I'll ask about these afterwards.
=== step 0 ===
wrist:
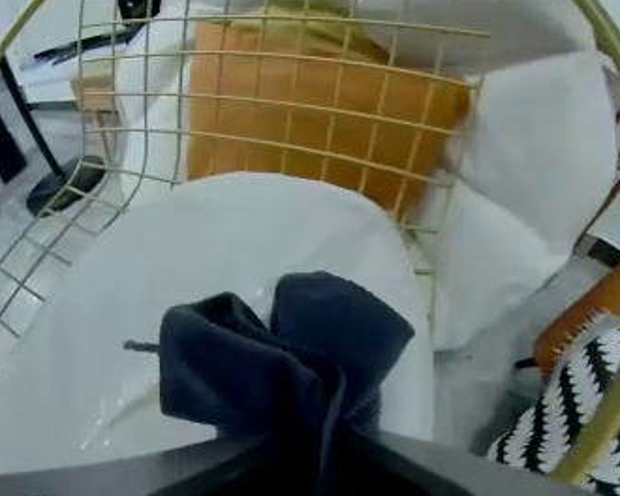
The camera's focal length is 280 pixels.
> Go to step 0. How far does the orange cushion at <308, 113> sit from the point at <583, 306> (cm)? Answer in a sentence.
The real-world distance between the point at <583, 306> and the orange cushion at <308, 113> is approximately 56.6 centimetres.
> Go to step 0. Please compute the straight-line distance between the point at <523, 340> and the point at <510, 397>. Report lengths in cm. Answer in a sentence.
Going straight from the point at <523, 340> to the point at <510, 397> covers 19.1 centimetres.
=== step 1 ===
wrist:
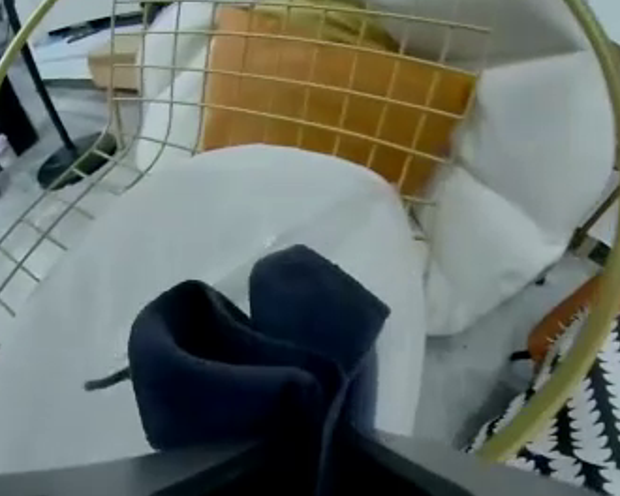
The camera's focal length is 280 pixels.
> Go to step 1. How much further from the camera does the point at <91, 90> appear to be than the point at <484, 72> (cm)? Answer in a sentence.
From the viewpoint, the point at <91, 90> is farther than the point at <484, 72> by approximately 152.2 centimetres.
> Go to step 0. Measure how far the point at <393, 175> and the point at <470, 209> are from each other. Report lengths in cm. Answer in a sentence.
The direct distance between the point at <393, 175> and the point at <470, 209> works out to 14.0 centimetres.
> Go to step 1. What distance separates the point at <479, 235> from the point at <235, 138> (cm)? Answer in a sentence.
A straight line from the point at <479, 235> to the point at <235, 138> would be 43.2 centimetres long.
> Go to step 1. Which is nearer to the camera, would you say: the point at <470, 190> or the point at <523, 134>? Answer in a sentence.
The nearer to the camera, of the point at <470, 190> and the point at <523, 134>, is the point at <523, 134>.
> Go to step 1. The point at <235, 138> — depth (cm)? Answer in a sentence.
The distance from the camera to the point at <235, 138> is 44.2 centimetres.
